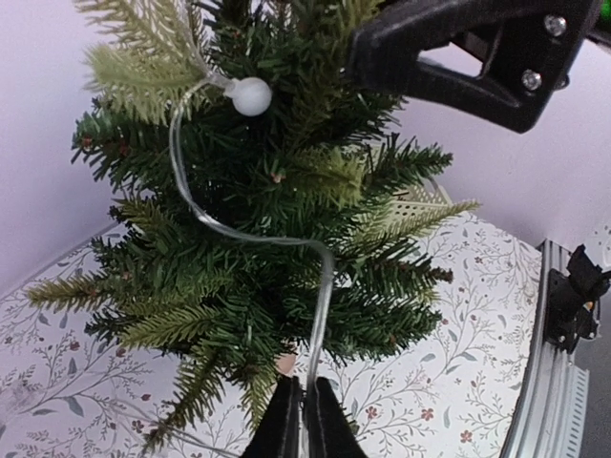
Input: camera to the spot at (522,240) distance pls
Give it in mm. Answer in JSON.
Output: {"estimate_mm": 682}
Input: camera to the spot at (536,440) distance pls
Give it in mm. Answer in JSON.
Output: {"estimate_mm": 296}
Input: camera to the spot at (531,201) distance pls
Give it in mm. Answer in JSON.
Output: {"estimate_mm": 628}
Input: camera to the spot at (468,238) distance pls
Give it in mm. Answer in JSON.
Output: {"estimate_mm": 607}
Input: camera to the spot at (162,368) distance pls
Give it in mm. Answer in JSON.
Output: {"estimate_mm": 356}
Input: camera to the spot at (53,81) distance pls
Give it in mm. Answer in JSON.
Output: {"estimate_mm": 344}
